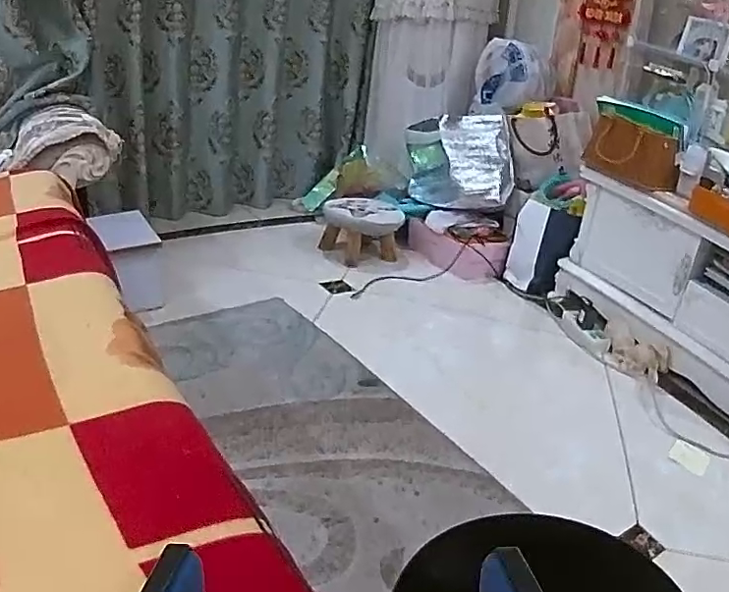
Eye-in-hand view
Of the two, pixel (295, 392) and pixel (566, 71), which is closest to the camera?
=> pixel (295, 392)
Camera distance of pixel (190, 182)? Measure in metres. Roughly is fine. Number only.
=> 2.2
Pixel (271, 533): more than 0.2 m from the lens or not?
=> Yes.
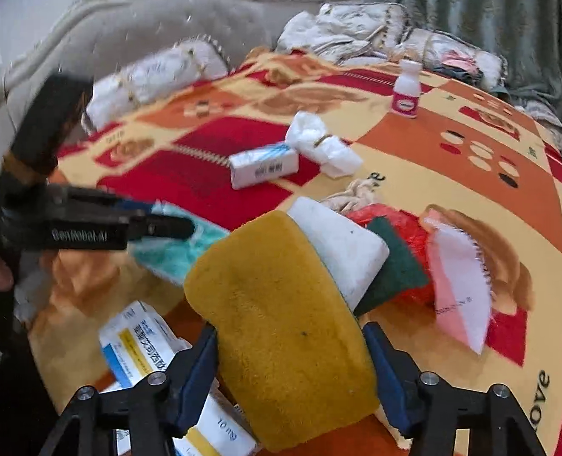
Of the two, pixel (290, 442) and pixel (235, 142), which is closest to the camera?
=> pixel (290, 442)
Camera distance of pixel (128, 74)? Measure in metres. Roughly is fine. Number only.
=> 0.8
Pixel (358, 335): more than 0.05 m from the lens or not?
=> Yes.
